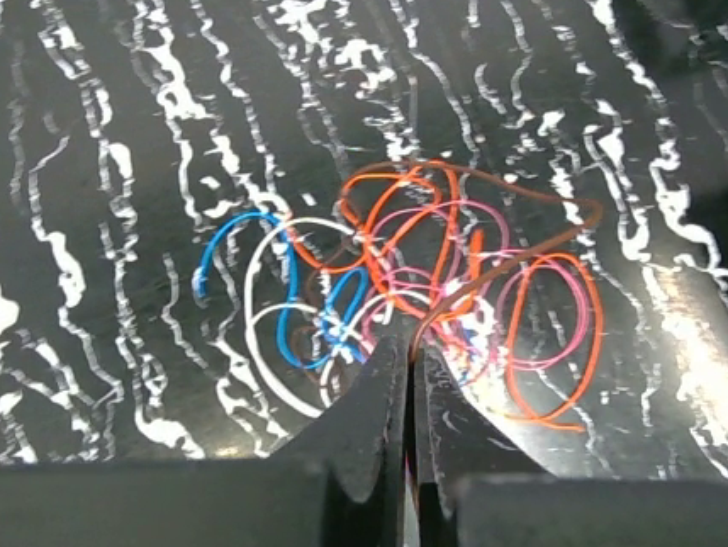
The distance from the camera to the spot at pixel (691,247) is 453mm.
Looking through the camera, the spot at pixel (141,208) is about 467mm away.
The z-distance from the camera to the spot at pixel (494,221) is 460mm.
From the viewpoint of this photo, the spot at pixel (94,316) is 455mm away.
As the crow flies, the spot at pixel (691,247) to the spot at pixel (414,269) is 200mm.
The camera's distance to the spot at pixel (698,230) comes out to 455mm.
The spot at pixel (414,269) appears at a camera distance of 454mm.
The depth at the spot at pixel (467,75) is 478mm.
